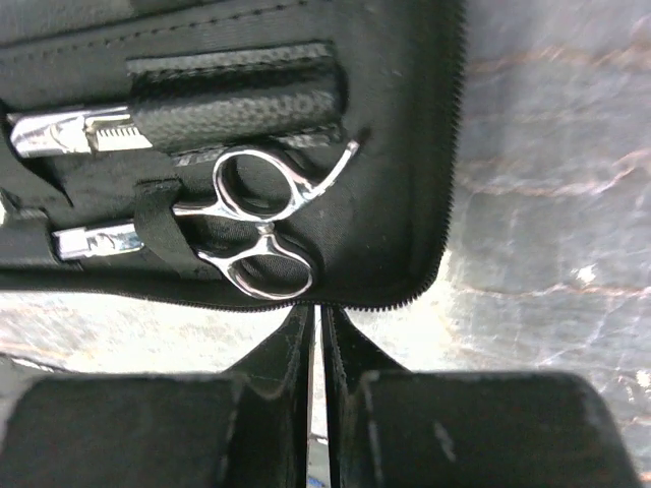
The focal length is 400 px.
Relative to the camera, pixel [381, 210] sits at a depth of 11.6 cm.
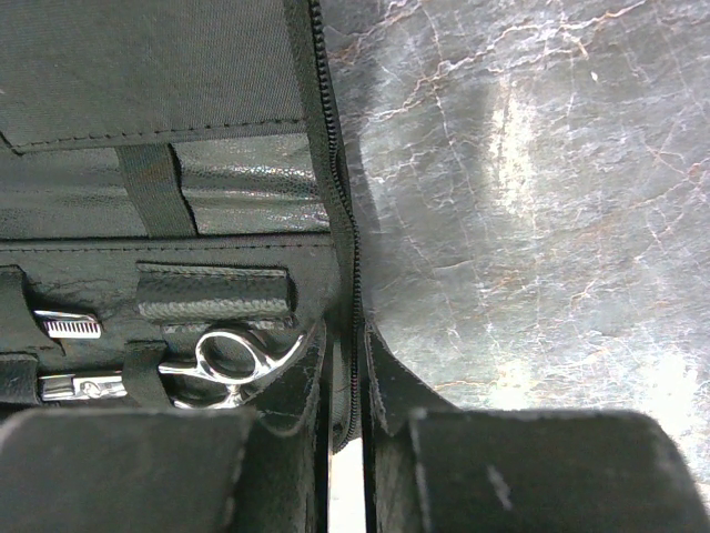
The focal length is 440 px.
Relative to the camera, pixel [209, 46] sits at a depth of 10.7 cm.
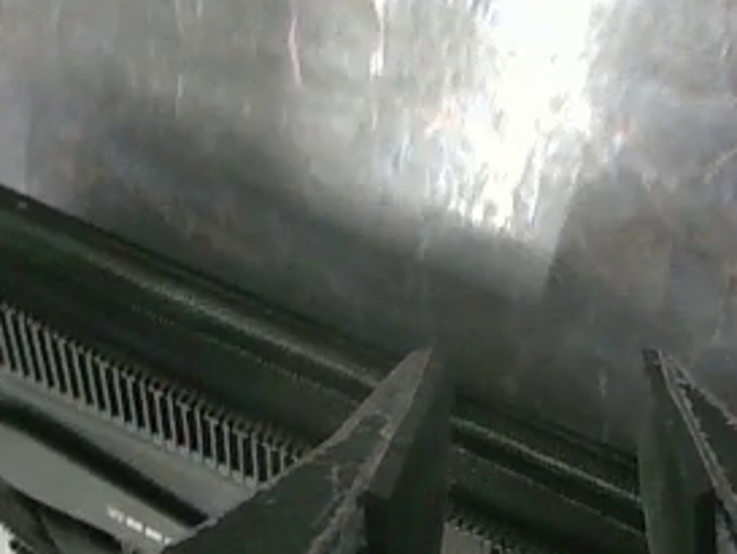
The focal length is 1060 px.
Relative to the camera, pixel [238, 144] sits at a depth of 18.5 cm.
